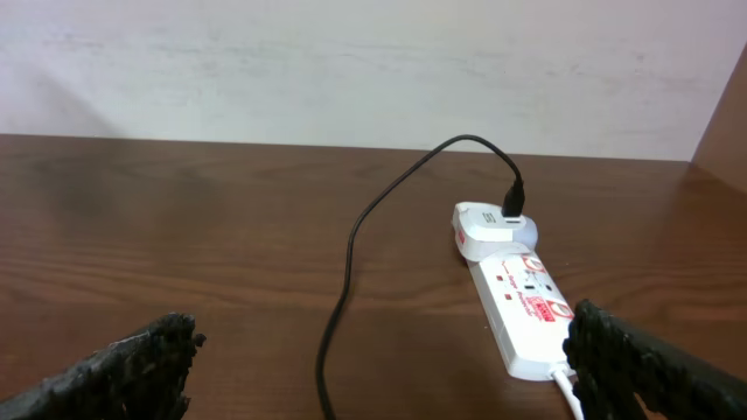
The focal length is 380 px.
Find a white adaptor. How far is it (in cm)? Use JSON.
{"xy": [530, 315], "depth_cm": 29.0}
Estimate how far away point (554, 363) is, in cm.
26.1
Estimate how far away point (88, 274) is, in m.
0.35
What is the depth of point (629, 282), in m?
0.37
